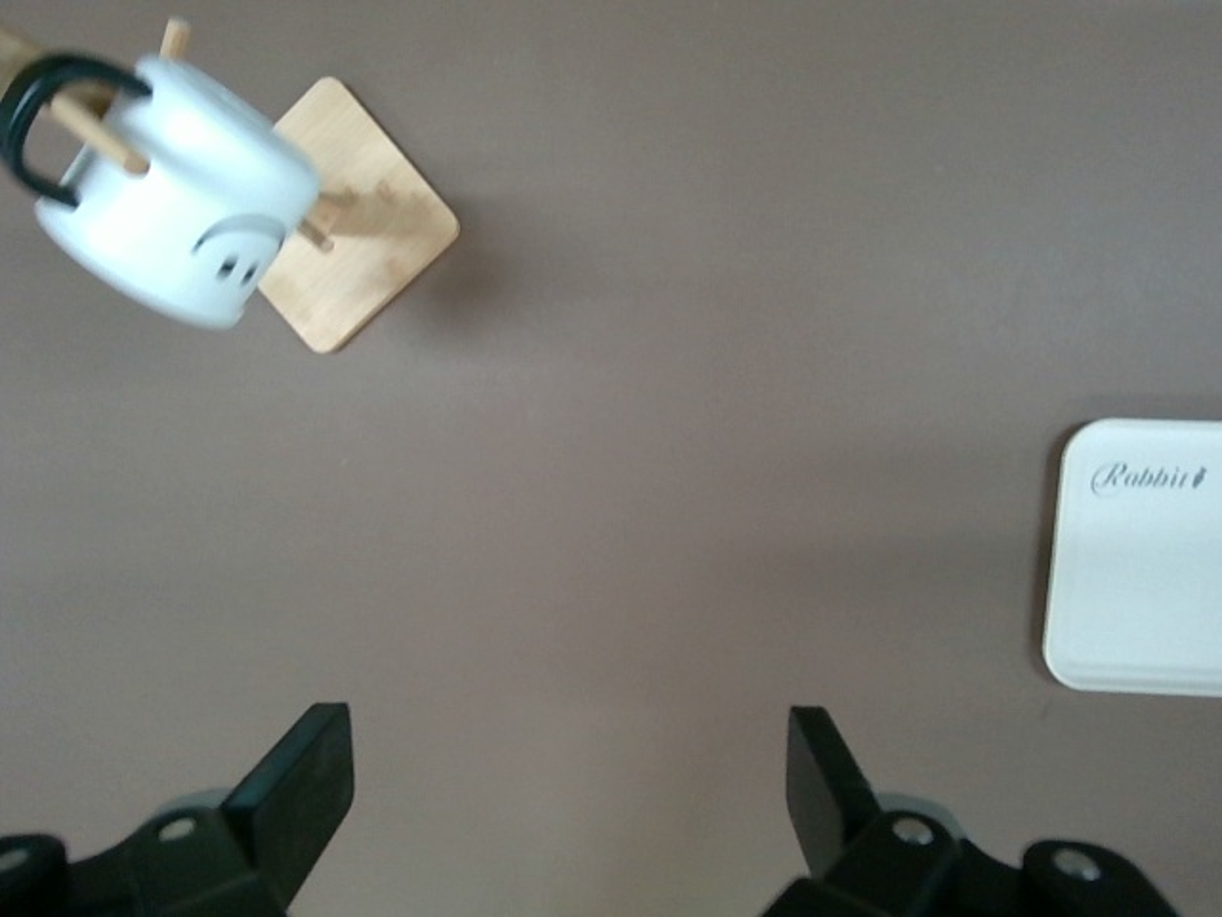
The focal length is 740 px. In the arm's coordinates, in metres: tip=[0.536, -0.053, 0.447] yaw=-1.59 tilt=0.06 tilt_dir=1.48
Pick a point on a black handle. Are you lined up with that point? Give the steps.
Black handle: at (52, 71)
Going straight down, the gripper lands at: (639, 496)
Error right in the picture ≈ -0.211 m
Error up in the picture ≈ 0.208 m
Picture right, in the arm's axes = (cos(yaw), sin(yaw)) = (cos(-1.59), sin(-1.59)) = (-0.019, -1.000)
Picture up, in the arm's axes = (-sin(yaw), cos(yaw)) = (1.000, -0.019)
Move = error right · picture right + error up · picture up = -0.211 · (-0.019, -1.000) + 0.208 · (1.000, -0.019) = (0.212, 0.207) m
Goal = tip + move = (0.536, -0.053) + (0.212, 0.207) = (0.748, 0.154) m
Distance to move = √(0.212² + 0.207²) = 0.296 m
Lined up (within 0.02 m)? 0.296 ≥ 0.02, so no
